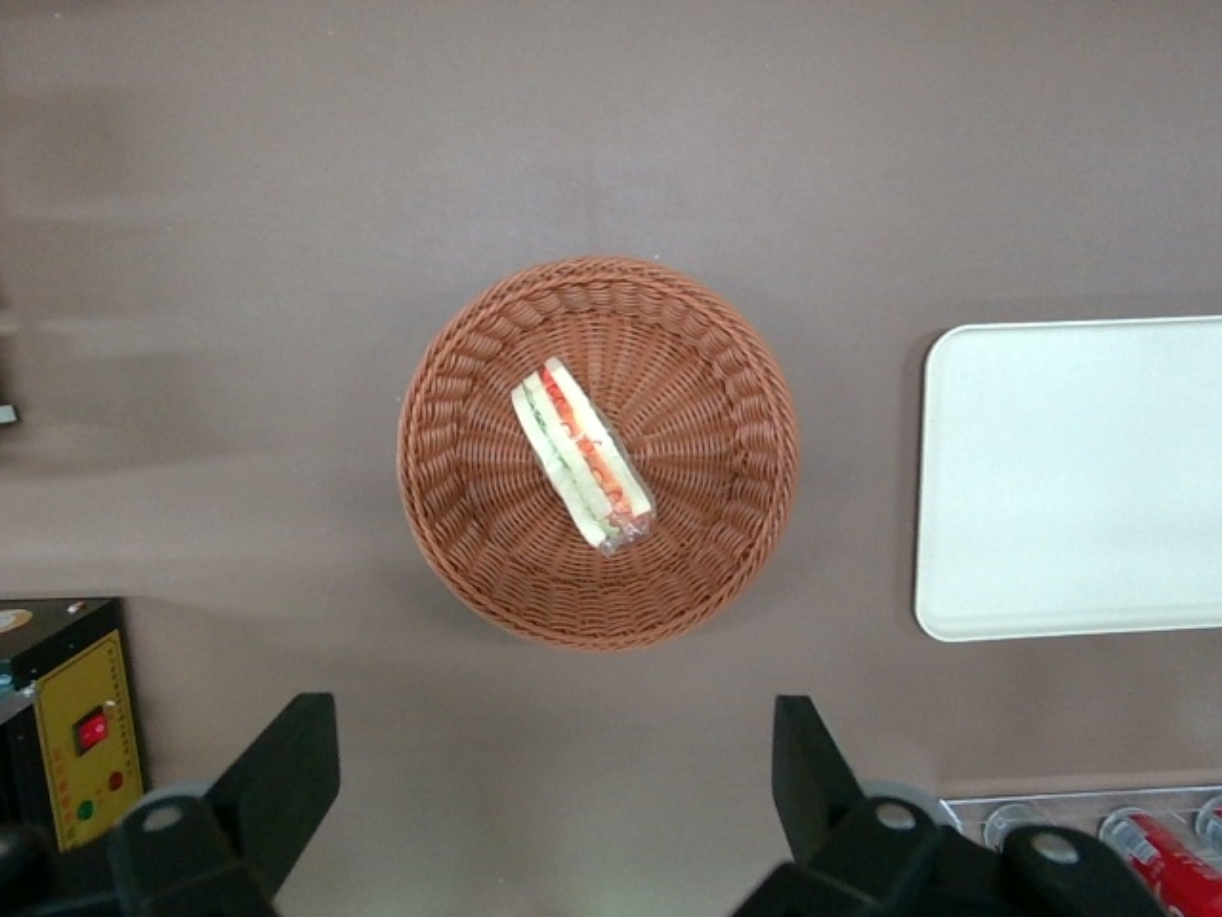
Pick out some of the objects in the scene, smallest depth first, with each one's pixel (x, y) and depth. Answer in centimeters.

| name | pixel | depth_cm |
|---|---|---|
| wrapped sandwich | [579, 453] | 50.3 |
| black yellow electrical box | [71, 761] | 54.7 |
| brown wicker basket | [701, 405] | 57.9 |
| red soda can | [1186, 885] | 60.4 |
| white tray | [1072, 472] | 61.0 |

